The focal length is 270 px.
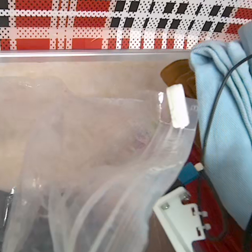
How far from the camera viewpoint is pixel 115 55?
1.847 ft

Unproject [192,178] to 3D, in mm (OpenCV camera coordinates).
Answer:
(59, 46, 270)

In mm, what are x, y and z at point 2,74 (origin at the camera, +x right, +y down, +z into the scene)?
(-215, -84, 438)

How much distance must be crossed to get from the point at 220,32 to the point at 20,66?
472 millimetres

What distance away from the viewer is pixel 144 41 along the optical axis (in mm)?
636

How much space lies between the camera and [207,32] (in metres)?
0.681

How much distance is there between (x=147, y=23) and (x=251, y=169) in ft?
1.429

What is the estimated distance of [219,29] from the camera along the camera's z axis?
2.248 ft

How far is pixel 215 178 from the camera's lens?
0.848 ft

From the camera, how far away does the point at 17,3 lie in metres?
0.467

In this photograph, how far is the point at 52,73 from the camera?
47.6 centimetres

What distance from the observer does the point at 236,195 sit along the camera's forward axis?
0.830 ft

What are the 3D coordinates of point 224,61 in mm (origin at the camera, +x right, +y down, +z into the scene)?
(87, -55, 277)

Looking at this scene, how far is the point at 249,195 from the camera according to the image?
0.249m
